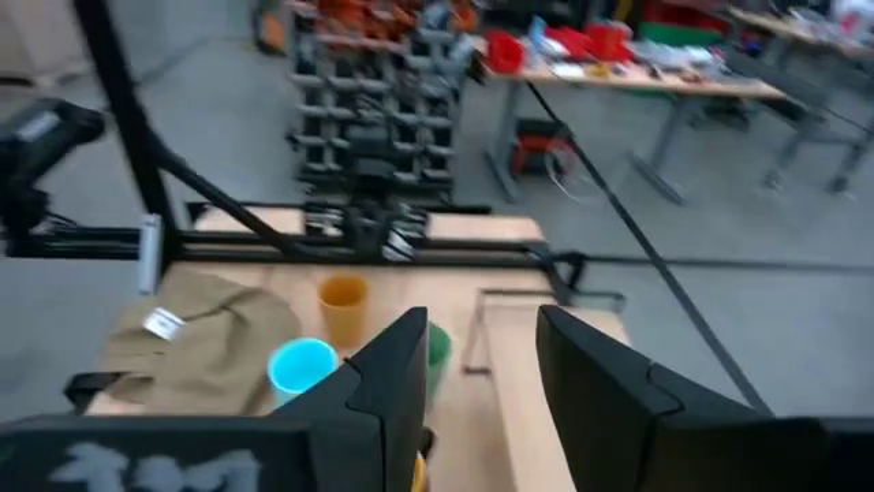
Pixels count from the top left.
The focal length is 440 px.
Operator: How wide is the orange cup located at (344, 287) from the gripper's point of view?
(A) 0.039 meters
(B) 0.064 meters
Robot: B
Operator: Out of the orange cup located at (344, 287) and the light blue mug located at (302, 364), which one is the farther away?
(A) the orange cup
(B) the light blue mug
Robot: A
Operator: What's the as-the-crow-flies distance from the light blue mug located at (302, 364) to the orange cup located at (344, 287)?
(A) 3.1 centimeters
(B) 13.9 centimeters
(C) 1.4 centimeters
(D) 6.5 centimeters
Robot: B
